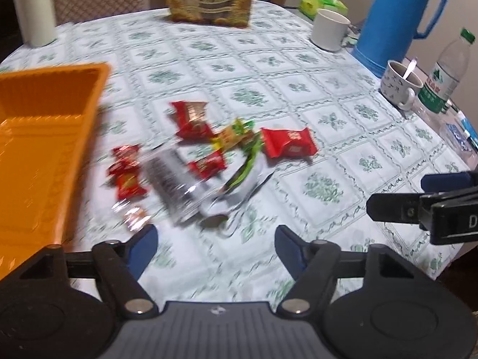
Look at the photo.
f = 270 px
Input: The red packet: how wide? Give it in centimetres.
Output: 3.4 cm
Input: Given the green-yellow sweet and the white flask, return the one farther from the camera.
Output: the white flask
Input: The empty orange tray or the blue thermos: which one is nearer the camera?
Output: the empty orange tray
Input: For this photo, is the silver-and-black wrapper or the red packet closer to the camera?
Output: the silver-and-black wrapper
